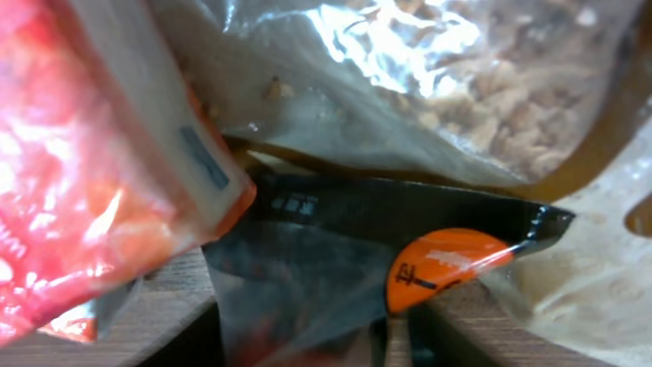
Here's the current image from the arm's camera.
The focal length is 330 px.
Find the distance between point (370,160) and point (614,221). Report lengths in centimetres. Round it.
approx. 5 cm
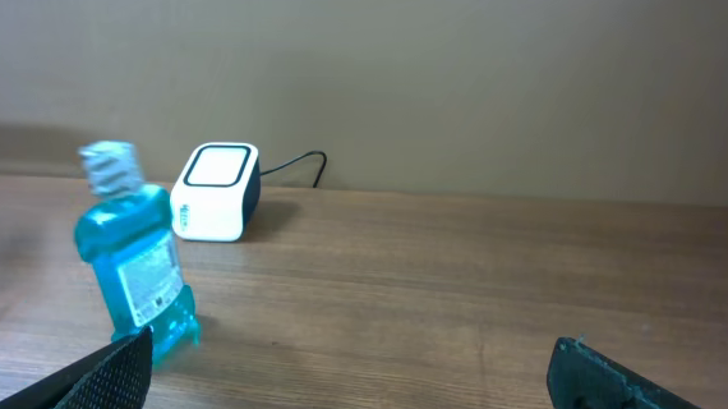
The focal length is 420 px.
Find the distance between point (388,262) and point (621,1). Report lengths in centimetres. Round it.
approx. 41 cm
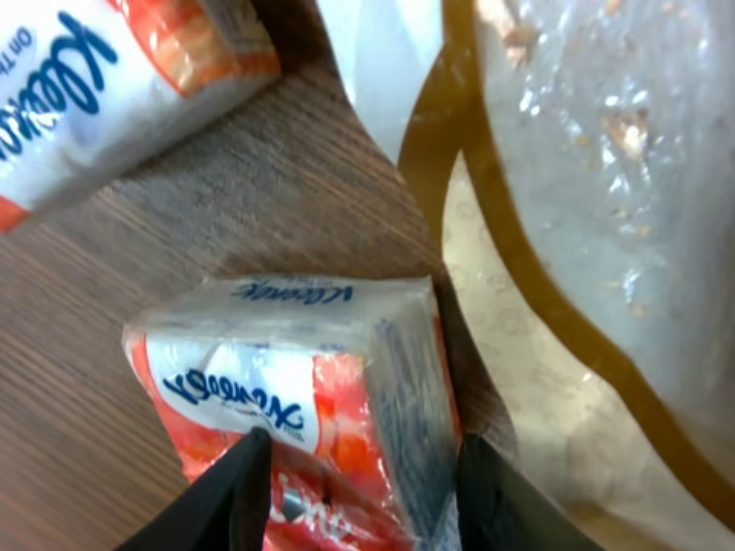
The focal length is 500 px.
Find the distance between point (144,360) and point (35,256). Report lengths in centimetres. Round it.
approx. 5 cm
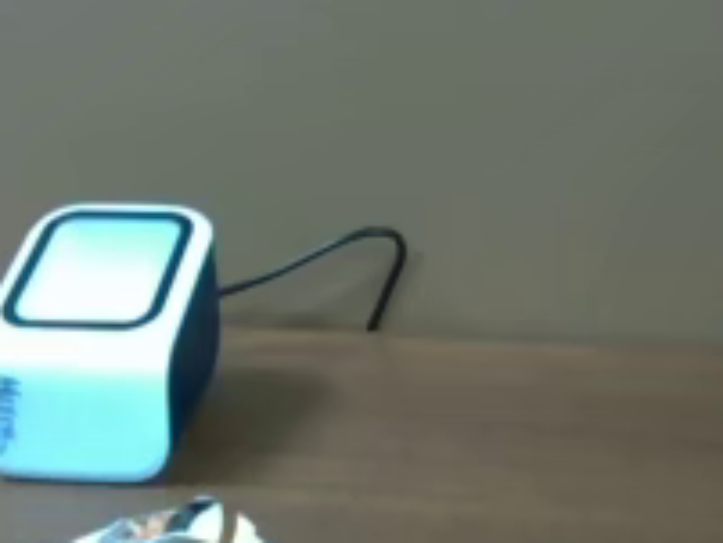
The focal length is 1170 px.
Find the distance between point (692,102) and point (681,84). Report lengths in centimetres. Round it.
approx. 1 cm
